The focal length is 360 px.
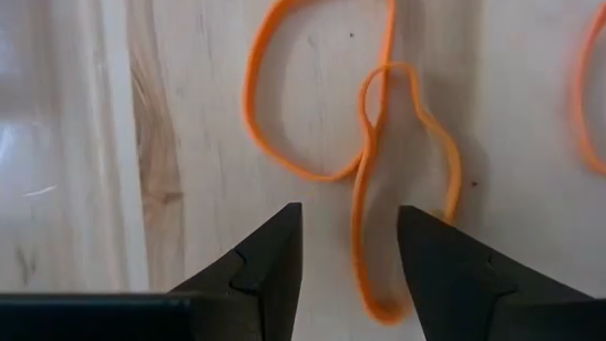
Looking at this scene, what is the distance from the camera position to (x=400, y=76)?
112 millimetres

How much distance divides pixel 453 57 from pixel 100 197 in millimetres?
131

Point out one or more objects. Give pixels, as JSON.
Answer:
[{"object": "twisted orange rubber band", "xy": [370, 148]}]

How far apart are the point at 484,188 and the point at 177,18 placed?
118 mm

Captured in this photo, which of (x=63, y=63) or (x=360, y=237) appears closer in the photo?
(x=360, y=237)

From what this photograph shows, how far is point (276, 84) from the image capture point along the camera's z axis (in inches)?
4.72

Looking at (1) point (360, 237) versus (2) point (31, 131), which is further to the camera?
(2) point (31, 131)

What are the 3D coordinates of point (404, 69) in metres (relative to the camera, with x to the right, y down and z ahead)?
(0.032, -0.032, 0.112)

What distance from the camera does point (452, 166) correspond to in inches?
4.29

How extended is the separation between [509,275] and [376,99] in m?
0.067

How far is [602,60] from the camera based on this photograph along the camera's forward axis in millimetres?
102

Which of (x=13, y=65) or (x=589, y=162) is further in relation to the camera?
(x=13, y=65)

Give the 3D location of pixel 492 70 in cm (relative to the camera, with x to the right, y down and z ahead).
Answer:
(5.8, -3.1, 10.7)

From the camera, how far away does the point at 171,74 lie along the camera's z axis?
0.127 m

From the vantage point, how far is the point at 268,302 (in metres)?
0.066

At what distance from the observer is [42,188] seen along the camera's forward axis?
0.450 feet

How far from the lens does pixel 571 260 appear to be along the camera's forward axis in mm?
104
